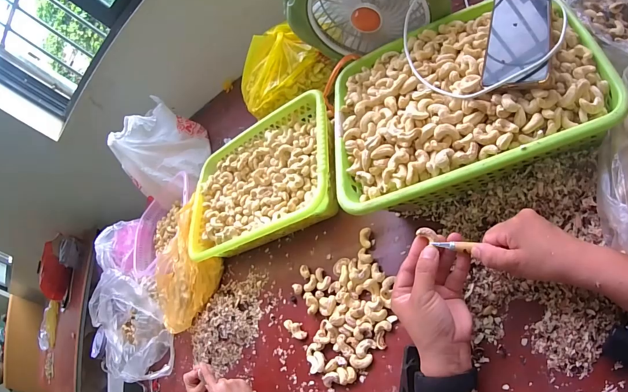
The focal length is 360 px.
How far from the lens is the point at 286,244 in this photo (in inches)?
23.53

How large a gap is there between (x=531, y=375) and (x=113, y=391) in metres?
1.900

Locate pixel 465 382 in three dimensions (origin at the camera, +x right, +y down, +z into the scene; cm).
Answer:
(13.5, 17.4, 27.7)

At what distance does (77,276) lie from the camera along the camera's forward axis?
5.611ft

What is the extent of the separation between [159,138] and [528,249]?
887 millimetres

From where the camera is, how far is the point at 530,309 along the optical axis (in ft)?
1.019

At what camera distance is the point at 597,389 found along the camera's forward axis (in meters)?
0.225

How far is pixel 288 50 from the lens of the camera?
65.7 centimetres

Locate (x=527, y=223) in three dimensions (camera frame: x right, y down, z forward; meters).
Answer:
(0.186, 0.022, 0.274)

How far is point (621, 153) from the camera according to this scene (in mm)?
256

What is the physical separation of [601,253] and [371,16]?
43.3 cm

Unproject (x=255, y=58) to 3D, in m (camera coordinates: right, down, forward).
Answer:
(-0.135, -0.297, 0.728)

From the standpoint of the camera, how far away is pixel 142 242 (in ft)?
3.015

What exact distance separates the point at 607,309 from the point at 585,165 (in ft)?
0.503

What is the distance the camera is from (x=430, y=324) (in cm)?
29.7

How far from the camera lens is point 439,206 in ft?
1.418
